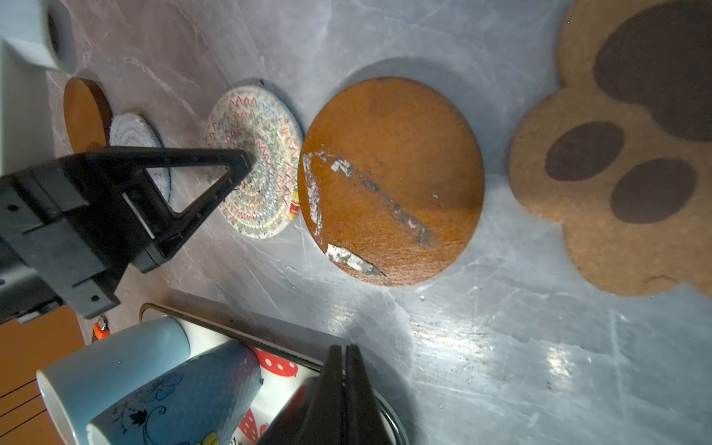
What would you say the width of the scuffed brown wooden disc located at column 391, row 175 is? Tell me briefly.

Something like 10.7 cm.

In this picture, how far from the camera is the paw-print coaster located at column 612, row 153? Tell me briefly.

It's about 9.6 cm away.

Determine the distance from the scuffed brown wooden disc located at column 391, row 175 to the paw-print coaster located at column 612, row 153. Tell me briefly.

Roughly 8.7 cm in a straight line.

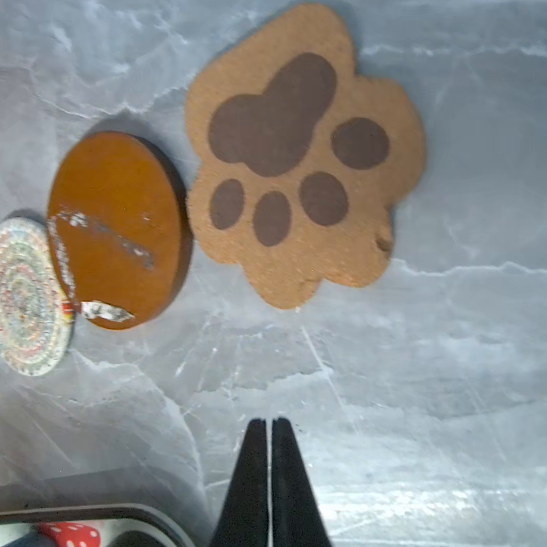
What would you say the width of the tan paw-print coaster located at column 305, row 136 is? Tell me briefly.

Something like 11.6 cm.

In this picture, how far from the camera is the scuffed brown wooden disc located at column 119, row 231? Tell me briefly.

It's about 20.0 cm away.

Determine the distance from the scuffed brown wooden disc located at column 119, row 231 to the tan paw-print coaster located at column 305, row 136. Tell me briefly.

Roughly 11.9 cm in a straight line.

